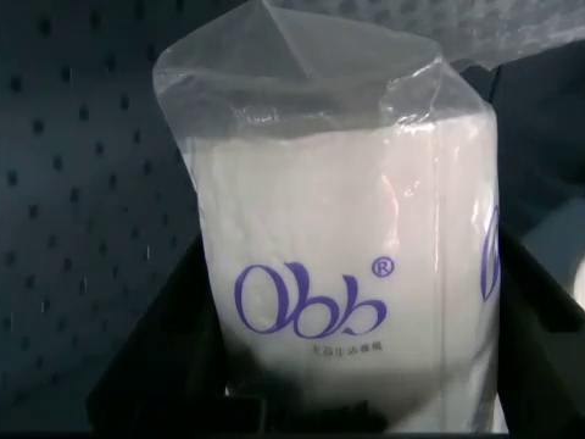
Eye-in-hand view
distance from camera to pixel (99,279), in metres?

0.334 m

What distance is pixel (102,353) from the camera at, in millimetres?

368 mm

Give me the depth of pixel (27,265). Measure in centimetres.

29.5 cm

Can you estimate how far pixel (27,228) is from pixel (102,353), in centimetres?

14.0 cm

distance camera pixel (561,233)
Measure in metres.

0.473 m

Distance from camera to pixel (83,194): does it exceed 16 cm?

yes

